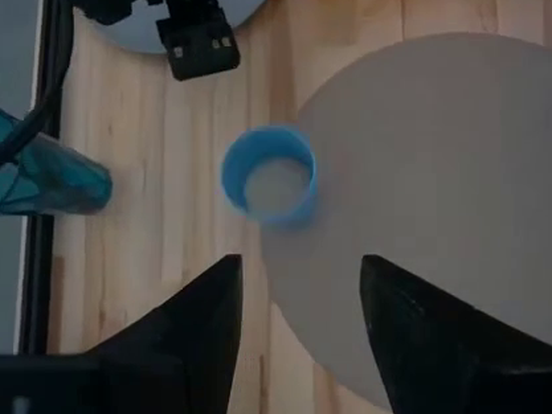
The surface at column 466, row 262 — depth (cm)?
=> Maybe 40.1 centimetres.
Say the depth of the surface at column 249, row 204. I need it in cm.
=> About 44.0 centimetres.
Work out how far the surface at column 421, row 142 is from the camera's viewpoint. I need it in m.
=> 0.421 metres from the camera.
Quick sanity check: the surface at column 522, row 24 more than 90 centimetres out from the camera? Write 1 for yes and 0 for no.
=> 0
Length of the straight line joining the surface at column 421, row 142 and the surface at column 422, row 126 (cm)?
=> approx 1.6 centimetres
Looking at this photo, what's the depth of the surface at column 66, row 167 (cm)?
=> It's about 38.8 centimetres away.
